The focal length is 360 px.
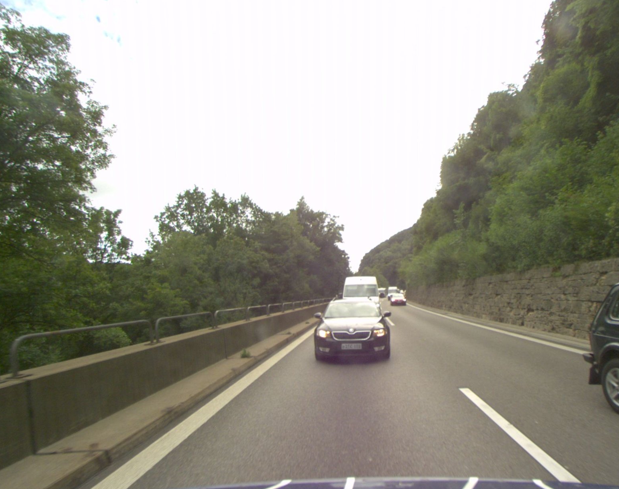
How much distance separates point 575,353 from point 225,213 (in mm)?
38636

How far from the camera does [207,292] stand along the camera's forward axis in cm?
2475

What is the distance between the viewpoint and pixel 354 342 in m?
8.60

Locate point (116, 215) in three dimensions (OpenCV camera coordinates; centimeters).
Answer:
(-1144, -157, 2395)

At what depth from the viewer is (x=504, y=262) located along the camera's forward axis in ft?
54.0

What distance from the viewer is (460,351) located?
9.00 m

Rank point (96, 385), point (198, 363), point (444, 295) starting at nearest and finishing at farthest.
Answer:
point (96, 385)
point (198, 363)
point (444, 295)

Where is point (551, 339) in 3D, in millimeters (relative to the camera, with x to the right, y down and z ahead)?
(3752, 1437, 5077)

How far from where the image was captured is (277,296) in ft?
118

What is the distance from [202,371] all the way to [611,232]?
11.1 meters

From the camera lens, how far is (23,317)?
1084 centimetres

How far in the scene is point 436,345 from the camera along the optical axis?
10.4 metres

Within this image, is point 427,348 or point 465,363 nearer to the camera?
point 465,363

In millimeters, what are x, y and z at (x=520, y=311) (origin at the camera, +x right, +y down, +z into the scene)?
(8440, 2616, 13378)

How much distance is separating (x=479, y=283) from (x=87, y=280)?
17.9 m

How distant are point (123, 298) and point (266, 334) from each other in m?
12.8

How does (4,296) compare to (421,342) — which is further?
(421,342)

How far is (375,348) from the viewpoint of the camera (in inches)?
348

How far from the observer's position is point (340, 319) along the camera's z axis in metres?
9.88

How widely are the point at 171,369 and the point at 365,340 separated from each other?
4360mm

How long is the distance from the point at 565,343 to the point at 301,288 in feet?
131

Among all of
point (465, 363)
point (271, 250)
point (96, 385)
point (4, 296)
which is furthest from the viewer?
point (271, 250)

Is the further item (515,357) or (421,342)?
(421,342)
